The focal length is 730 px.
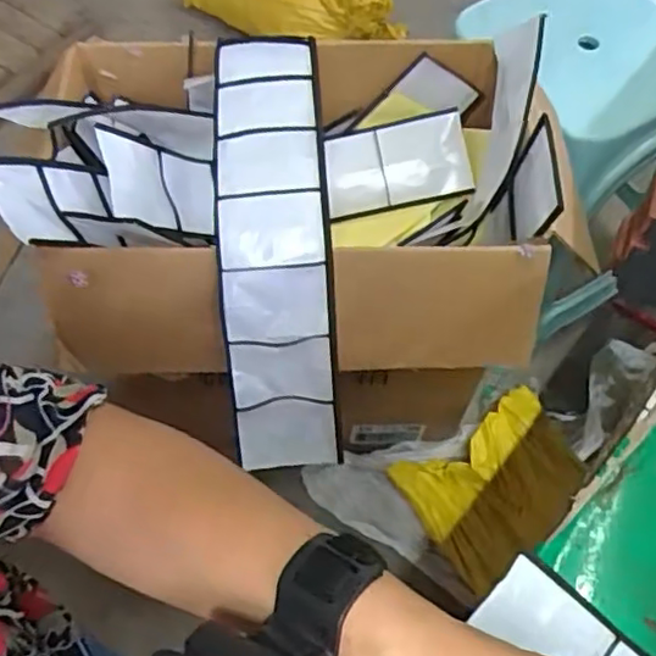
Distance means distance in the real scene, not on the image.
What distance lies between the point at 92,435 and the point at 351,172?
1.753 ft

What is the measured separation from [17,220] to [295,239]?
23.0cm

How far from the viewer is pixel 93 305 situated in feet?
2.12

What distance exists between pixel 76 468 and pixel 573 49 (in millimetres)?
830

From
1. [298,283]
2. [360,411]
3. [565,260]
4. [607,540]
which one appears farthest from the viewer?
[565,260]

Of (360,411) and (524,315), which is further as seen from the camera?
(360,411)

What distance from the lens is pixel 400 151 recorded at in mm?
825

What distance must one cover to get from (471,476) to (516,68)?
0.49m

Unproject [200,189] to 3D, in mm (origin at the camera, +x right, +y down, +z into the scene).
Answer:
(-143, -155, 813)

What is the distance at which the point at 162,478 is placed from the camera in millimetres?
356

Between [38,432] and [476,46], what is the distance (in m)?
0.60

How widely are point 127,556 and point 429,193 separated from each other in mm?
567

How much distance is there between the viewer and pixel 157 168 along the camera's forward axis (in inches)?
29.34

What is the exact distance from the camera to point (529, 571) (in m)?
0.40

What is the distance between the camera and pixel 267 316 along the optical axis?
0.63m

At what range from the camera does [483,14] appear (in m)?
0.97

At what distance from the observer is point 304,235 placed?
62.6 cm

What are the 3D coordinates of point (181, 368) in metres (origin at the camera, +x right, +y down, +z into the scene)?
(-0.137, 0.038, 0.676)

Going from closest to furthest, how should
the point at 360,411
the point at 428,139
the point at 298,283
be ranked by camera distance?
the point at 298,283 < the point at 428,139 < the point at 360,411

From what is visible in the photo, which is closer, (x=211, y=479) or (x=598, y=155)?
(x=211, y=479)

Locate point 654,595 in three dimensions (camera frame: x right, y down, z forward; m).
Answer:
(0.180, 0.148, 0.405)

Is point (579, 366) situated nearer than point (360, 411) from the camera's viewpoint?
No

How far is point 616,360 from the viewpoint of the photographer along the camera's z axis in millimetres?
1054
